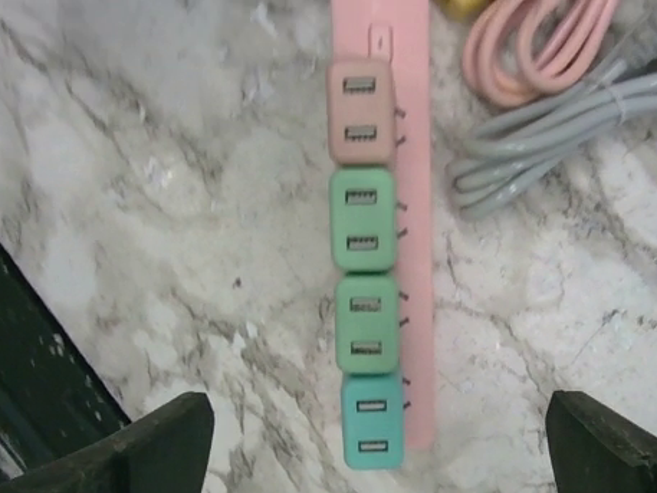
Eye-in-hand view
How far is the teal plug at column 373, row 421 in front of your fingers, counting only the direction they point?
About 5.5 cm
The pink power strip within 9 cm of the fingers' ends?
Nope
Lateral offset, tool tip to the teal plug at column 373, row 421?
Left 0.8 cm
